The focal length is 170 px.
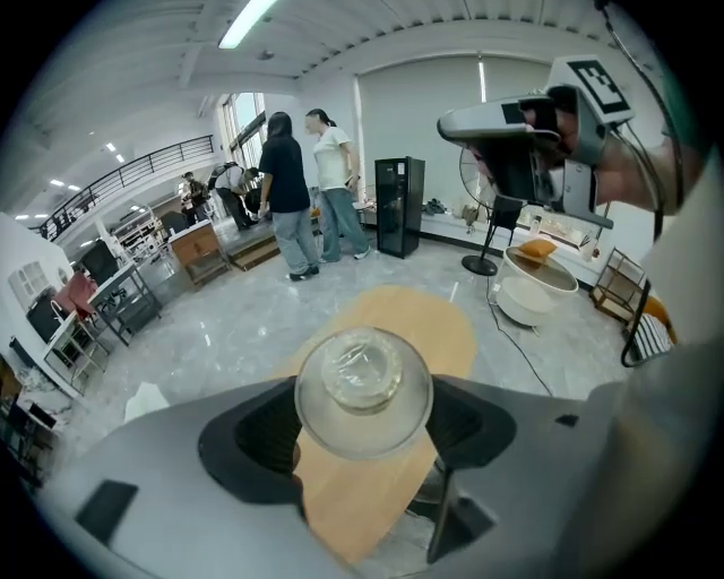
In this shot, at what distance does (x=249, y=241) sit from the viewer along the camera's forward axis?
8.275ft

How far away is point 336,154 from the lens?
1301 mm

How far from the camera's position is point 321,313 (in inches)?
55.03

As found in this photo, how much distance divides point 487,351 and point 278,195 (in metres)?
1.982

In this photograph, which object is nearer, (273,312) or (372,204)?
(273,312)

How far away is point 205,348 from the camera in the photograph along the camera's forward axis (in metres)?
1.136

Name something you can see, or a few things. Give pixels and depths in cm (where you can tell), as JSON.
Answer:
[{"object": "table", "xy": [414, 329], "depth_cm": 61.1}, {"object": "round container", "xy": [362, 390]}]

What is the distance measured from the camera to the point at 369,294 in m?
0.790

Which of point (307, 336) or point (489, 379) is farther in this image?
point (307, 336)

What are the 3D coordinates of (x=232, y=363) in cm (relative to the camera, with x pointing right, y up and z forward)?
(-95.7, -54.7, 103.9)

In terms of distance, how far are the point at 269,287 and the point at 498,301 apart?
224.7 cm

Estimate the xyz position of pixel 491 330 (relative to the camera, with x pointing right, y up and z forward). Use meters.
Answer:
(0.983, -0.308, 1.094)

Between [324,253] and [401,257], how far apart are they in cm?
94.9

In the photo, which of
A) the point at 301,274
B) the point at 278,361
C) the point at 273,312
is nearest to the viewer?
the point at 278,361

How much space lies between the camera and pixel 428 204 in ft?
7.241

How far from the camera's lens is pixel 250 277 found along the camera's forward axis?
200.5cm

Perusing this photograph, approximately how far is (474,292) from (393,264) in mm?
924

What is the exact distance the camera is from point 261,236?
2.610m
